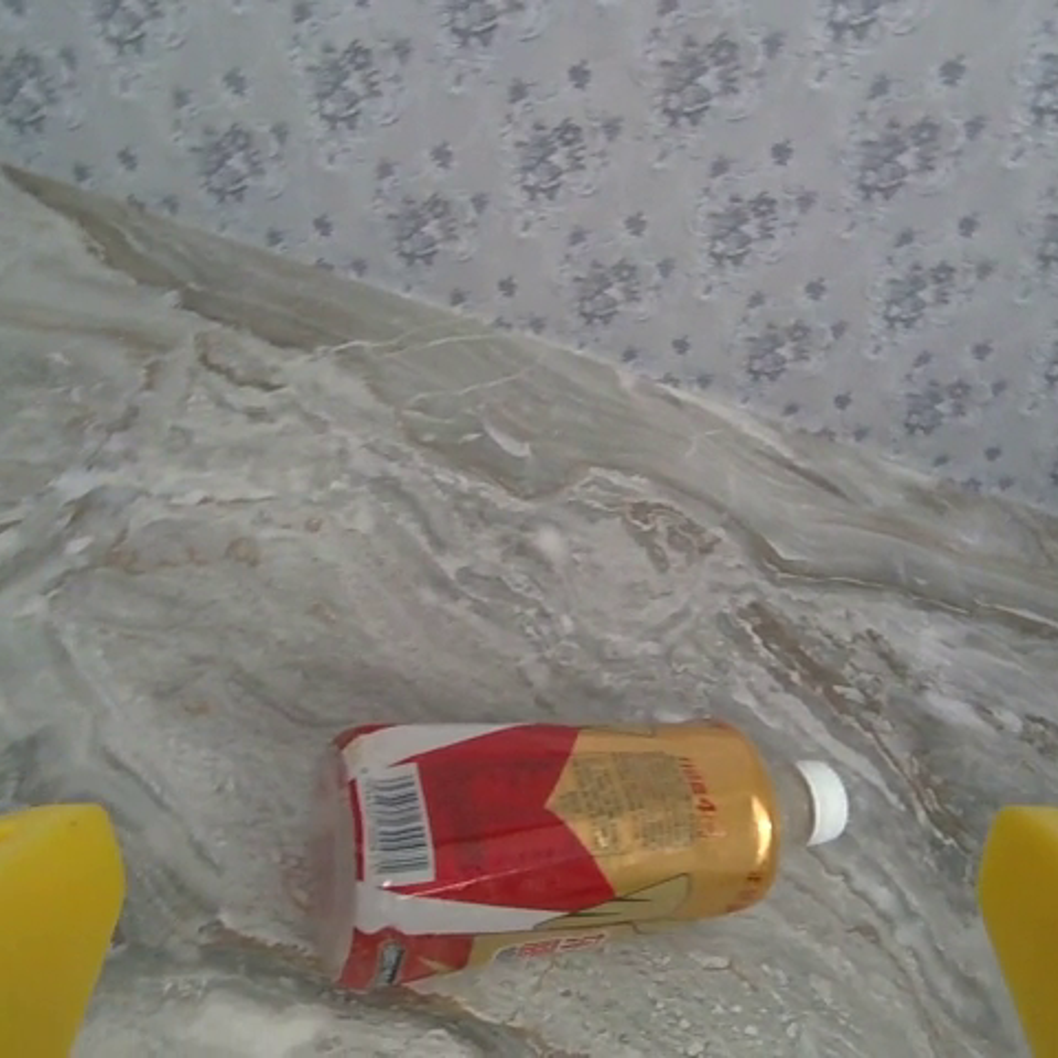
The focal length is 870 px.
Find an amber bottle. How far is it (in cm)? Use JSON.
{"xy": [558, 849], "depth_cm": 24.1}
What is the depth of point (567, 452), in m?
0.465
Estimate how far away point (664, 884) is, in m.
0.256
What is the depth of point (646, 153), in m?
0.469
